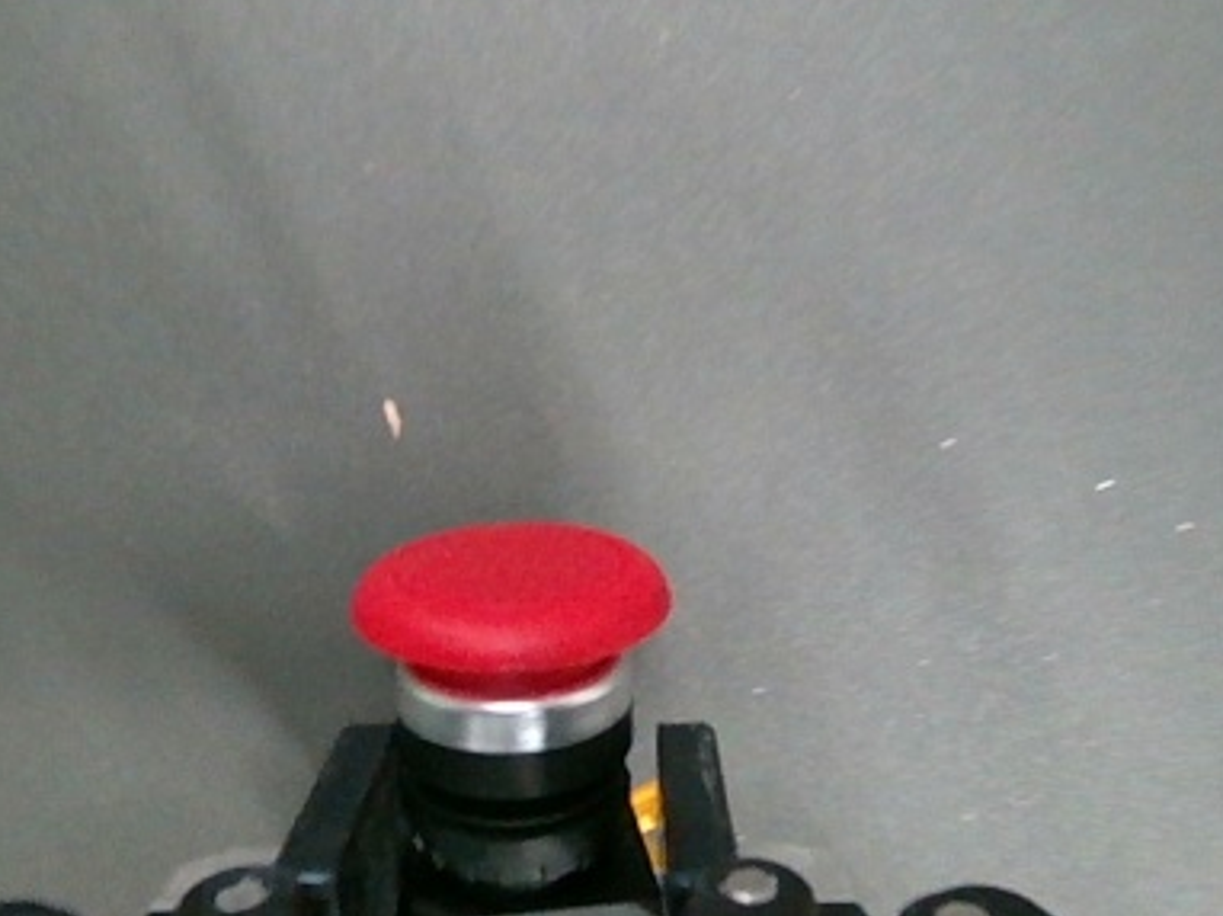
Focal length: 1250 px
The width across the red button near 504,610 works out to 0.037 meters.
